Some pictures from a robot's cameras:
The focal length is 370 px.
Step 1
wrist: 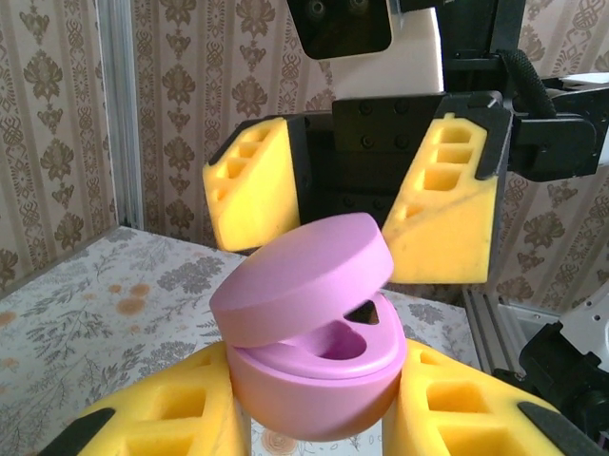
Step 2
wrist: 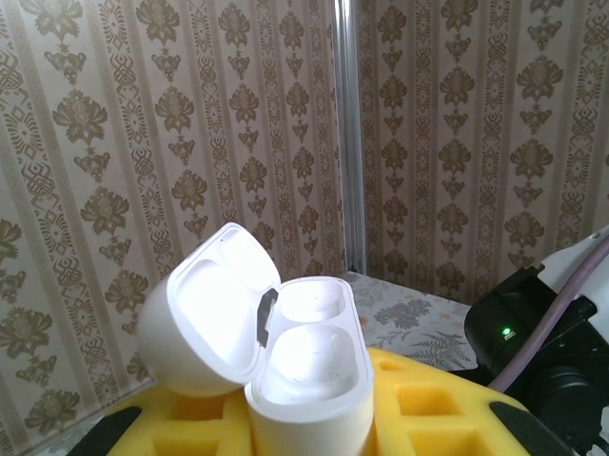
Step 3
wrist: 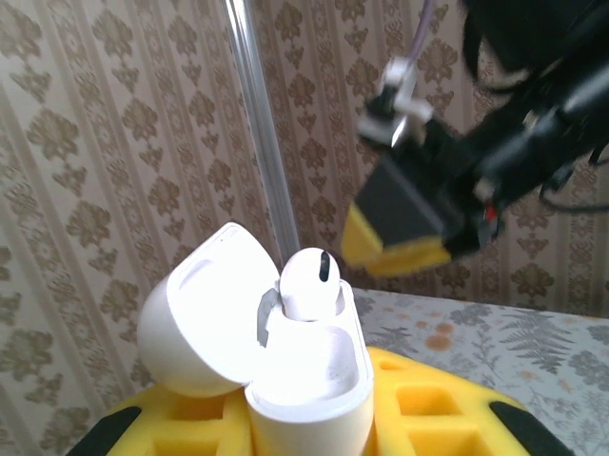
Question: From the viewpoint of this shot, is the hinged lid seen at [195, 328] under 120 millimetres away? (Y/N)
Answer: Y

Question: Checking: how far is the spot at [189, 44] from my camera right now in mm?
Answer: 708 millimetres

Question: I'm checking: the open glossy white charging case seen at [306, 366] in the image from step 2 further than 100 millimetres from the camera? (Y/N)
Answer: N

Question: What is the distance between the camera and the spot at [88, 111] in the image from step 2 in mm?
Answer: 518 millimetres

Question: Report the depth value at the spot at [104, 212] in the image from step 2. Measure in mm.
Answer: 554 millimetres

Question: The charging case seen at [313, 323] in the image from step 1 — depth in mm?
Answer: 68 millimetres

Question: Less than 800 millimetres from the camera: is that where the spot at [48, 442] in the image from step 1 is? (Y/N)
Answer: Y

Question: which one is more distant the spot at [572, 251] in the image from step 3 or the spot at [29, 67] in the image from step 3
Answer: the spot at [572, 251] in the image from step 3

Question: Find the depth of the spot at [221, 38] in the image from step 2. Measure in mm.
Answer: 645 millimetres

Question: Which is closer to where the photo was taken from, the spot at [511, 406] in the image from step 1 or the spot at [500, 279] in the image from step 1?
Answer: the spot at [511, 406] in the image from step 1

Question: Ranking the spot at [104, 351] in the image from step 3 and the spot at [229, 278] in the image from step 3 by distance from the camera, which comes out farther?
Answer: the spot at [104, 351] in the image from step 3

